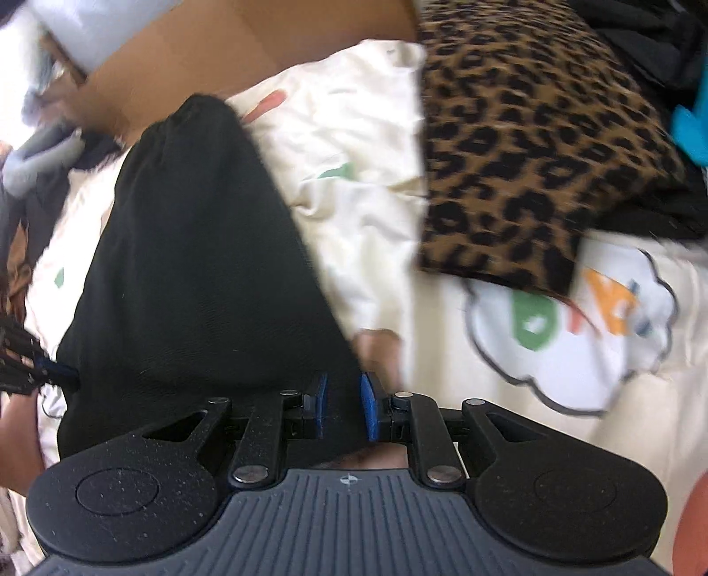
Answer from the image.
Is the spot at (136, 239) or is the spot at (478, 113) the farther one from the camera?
The spot at (136, 239)
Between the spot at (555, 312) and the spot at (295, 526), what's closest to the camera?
The spot at (295, 526)
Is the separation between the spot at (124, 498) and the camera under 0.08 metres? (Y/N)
Y
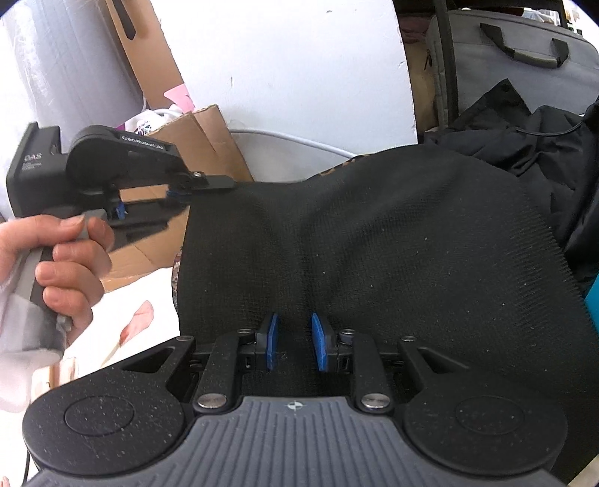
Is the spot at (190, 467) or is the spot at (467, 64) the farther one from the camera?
The spot at (467, 64)
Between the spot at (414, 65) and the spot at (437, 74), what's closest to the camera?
The spot at (437, 74)
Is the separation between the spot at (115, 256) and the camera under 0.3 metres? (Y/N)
N
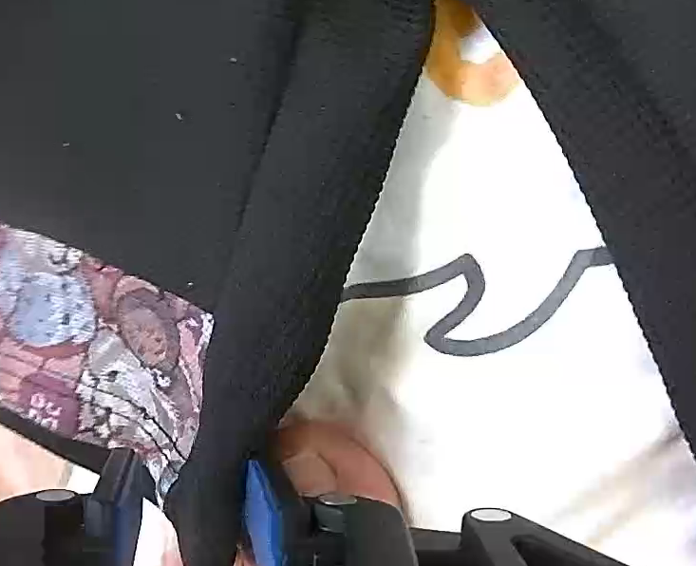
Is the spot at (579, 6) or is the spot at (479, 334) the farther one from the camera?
The spot at (479, 334)
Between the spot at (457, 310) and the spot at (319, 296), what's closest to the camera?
The spot at (319, 296)
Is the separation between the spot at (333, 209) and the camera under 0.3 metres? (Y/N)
Y
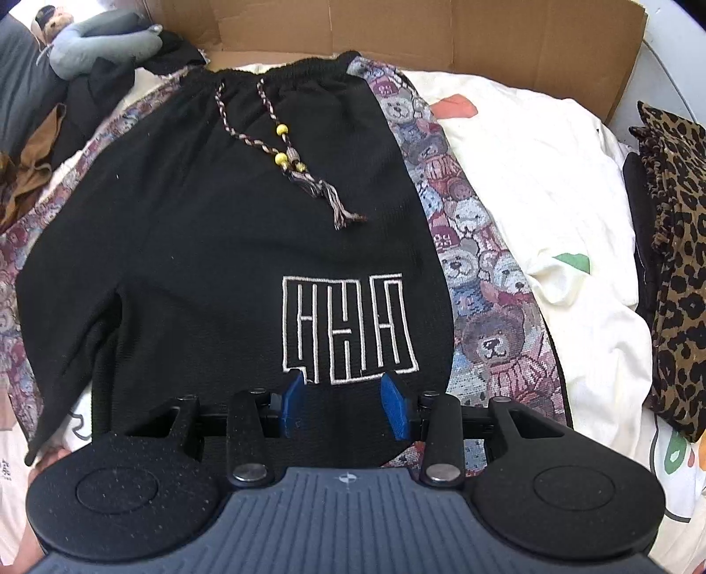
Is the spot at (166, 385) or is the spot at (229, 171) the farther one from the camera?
The spot at (229, 171)
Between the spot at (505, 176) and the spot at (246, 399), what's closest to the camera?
The spot at (246, 399)
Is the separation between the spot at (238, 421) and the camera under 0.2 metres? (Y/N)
Y
